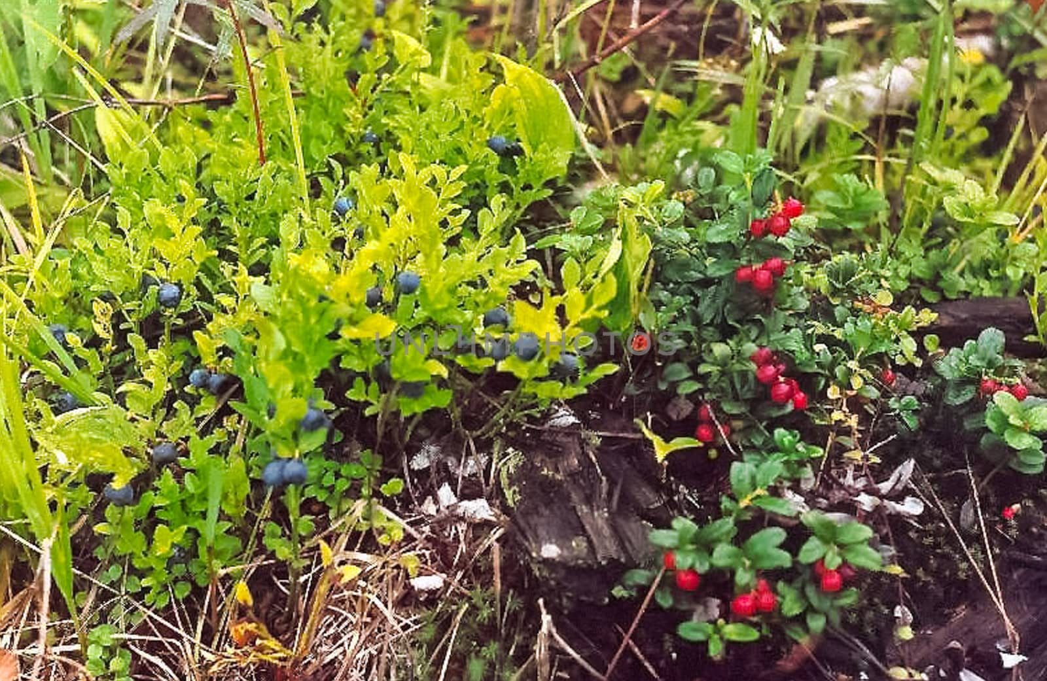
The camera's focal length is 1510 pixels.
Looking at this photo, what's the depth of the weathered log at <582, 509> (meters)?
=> Around 0.524 m.
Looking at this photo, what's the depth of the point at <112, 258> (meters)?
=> Around 0.546 m.
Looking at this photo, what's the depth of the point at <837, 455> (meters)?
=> Around 0.553 m.
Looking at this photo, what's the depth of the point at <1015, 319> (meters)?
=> Around 0.608 m.
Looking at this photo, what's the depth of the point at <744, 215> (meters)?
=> Around 0.547 m.
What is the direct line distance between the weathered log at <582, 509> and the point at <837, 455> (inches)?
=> Looks like 3.9 in.
